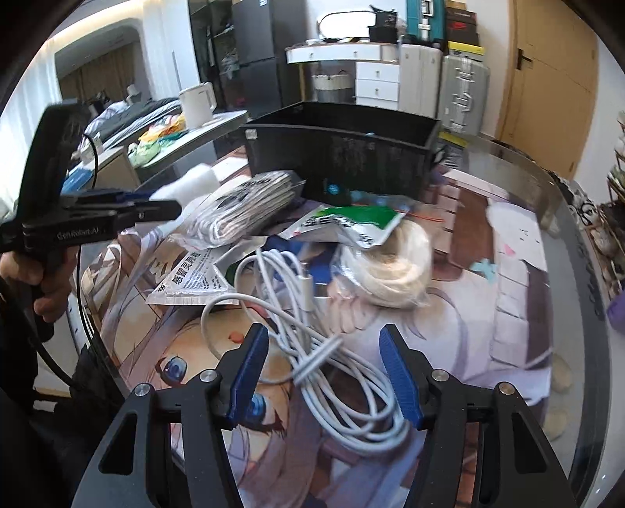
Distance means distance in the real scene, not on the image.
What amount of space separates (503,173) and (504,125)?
6.646 feet

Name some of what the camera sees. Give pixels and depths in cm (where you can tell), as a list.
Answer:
- printed flat packet (191, 281): 13.6 cm
- coiled white cable (332, 351)
- bagged cream cord (391, 269)

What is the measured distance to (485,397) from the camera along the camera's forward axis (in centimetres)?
6.0

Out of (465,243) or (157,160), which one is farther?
(157,160)

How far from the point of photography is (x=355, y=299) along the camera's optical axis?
15.3cm

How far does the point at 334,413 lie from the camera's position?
107 mm

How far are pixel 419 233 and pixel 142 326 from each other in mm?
217

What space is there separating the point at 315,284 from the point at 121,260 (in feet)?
0.704

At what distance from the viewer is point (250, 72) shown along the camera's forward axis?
1678mm

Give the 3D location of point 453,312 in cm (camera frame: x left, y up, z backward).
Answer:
(-8.6, -2.7, -14.2)

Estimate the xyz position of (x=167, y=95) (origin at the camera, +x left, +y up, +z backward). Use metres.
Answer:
(2.241, 2.499, -2.163)

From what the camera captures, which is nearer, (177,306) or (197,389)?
(197,389)

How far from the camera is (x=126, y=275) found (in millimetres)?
175

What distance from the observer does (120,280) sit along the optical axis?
0.560ft

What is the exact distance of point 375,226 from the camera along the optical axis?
150 mm

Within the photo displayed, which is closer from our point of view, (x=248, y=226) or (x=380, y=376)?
(x=380, y=376)

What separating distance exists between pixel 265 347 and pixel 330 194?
0.499 ft

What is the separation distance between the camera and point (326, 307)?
150 mm
